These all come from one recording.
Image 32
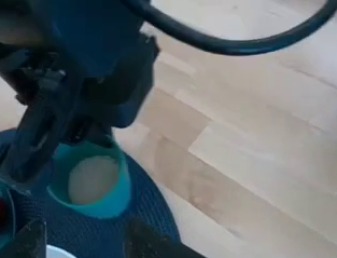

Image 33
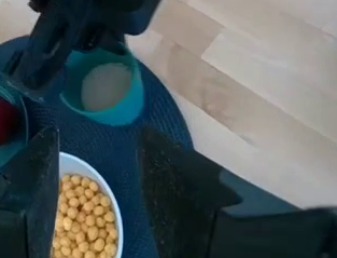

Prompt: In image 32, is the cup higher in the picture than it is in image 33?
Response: no

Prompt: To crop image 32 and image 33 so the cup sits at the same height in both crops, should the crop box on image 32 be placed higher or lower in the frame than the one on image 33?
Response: lower

